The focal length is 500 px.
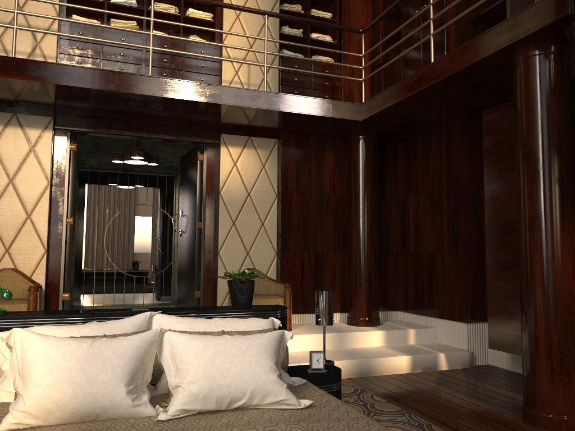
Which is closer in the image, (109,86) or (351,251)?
(109,86)

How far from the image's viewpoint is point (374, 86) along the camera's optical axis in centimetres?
561

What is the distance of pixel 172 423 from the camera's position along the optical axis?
1635 millimetres

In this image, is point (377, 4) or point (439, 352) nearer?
point (439, 352)

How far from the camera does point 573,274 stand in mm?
2800

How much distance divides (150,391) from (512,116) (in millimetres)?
3001

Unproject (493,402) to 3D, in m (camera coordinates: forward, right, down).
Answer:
(3.27, 1.35, 1.22)

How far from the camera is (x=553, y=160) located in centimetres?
284

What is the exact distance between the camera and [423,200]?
501 cm

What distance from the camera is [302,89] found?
5.32m

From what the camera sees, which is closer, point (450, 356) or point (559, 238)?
point (559, 238)

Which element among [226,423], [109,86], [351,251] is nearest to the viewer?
[226,423]

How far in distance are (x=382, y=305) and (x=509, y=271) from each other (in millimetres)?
1941

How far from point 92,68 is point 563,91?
10.6ft

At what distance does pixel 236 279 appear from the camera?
2679 millimetres

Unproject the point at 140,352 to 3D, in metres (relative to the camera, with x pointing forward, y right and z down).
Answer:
(1.75, -0.52, 0.48)

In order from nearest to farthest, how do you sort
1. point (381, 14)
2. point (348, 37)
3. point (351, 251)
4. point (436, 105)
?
point (436, 105), point (381, 14), point (351, 251), point (348, 37)

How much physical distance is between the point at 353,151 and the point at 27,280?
3.16 meters

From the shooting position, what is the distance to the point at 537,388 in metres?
2.80

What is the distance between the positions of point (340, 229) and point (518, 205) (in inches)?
92.5

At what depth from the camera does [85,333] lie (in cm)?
204

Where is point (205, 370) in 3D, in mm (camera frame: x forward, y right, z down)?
(1746, -288, 544)

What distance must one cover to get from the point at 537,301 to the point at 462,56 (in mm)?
1657
